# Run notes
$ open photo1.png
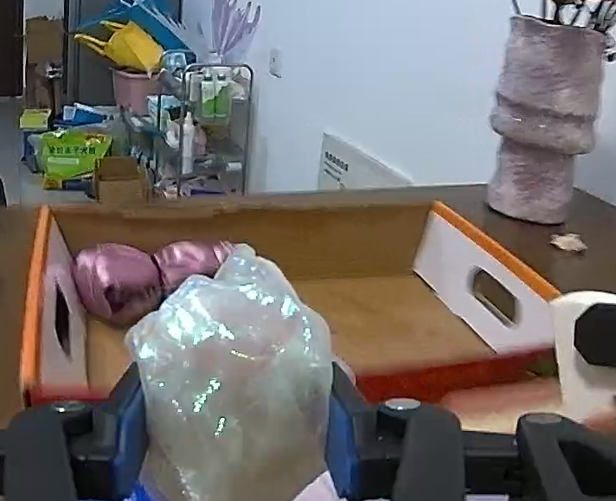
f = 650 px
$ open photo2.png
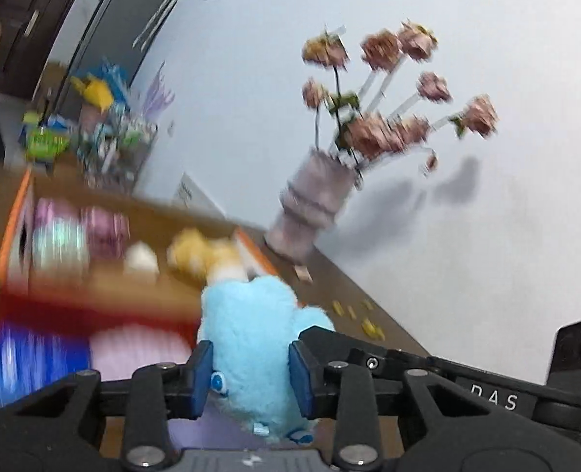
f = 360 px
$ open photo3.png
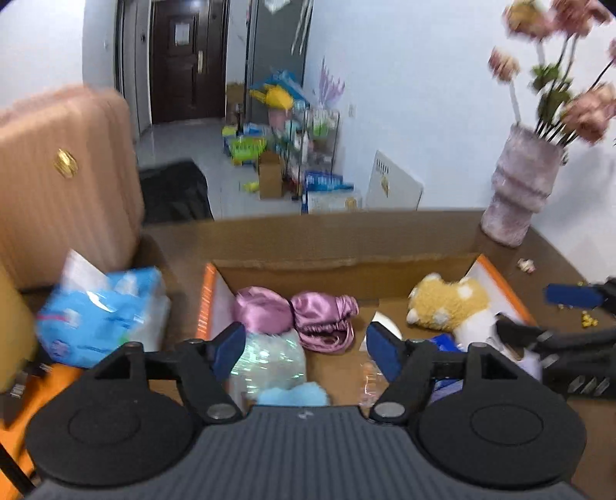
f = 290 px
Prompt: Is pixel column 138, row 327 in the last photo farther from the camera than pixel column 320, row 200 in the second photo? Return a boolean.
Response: false

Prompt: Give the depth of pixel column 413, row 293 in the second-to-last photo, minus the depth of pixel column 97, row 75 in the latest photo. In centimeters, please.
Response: -86.6 cm

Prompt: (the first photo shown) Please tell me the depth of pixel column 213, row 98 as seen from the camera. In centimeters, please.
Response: 200.9 cm

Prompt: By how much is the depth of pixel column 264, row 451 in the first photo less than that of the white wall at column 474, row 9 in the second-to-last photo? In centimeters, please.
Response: 64.4 cm

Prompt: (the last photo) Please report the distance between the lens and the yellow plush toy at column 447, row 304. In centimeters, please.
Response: 29.0 cm

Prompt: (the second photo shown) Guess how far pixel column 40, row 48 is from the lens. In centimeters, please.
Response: 311.8 cm

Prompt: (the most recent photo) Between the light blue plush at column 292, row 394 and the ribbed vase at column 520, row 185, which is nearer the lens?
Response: the light blue plush

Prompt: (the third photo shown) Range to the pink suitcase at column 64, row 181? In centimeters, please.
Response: 21.3 cm

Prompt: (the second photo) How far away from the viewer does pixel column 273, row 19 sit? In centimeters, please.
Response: 141.7 cm

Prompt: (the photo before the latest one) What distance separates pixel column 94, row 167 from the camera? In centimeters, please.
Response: 197.5 cm

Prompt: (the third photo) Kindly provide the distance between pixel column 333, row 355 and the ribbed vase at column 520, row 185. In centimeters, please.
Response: 46.2 cm

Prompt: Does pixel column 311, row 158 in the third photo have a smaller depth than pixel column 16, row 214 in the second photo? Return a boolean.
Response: false

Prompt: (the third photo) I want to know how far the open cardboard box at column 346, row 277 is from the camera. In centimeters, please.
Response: 30.7 cm

